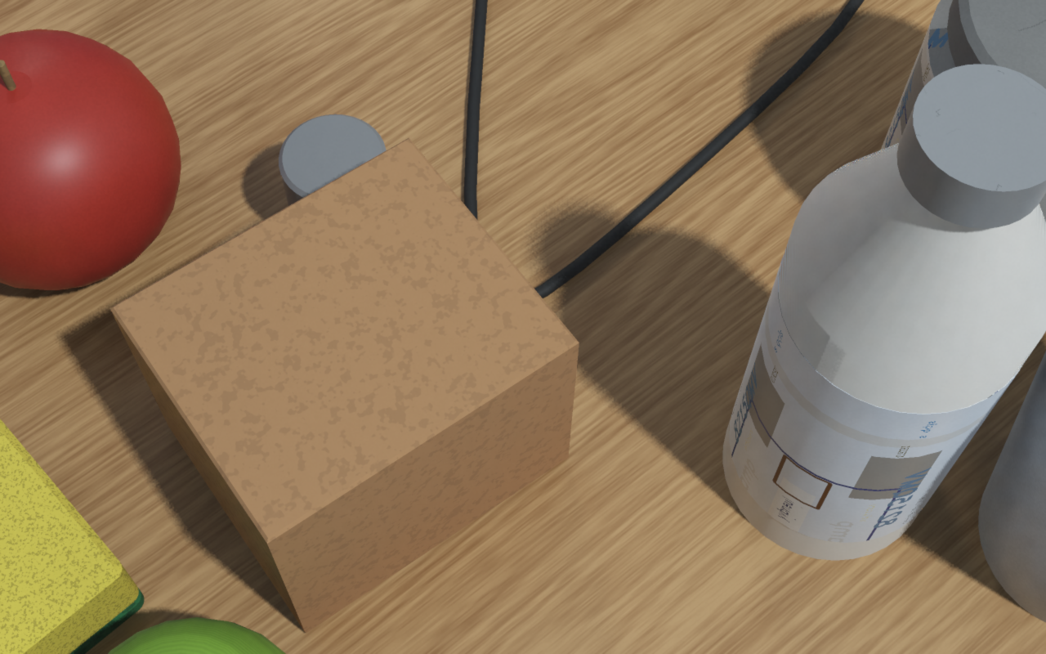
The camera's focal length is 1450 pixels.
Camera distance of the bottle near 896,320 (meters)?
around 0.303 metres

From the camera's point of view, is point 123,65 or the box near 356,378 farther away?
point 123,65

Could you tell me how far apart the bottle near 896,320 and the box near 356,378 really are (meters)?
around 0.130 metres

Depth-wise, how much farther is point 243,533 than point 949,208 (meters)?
around 0.116 metres

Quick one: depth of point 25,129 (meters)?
around 0.394 metres

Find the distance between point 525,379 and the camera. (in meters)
around 0.356 metres

